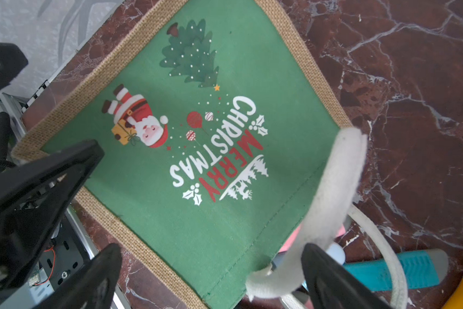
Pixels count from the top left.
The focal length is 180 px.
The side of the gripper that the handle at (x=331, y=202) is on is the right.
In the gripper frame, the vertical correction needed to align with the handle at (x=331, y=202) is 15 mm up.
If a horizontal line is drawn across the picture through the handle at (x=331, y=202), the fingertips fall below it.
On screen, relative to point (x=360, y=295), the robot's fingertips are higher.
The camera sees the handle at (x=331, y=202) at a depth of 104 mm.
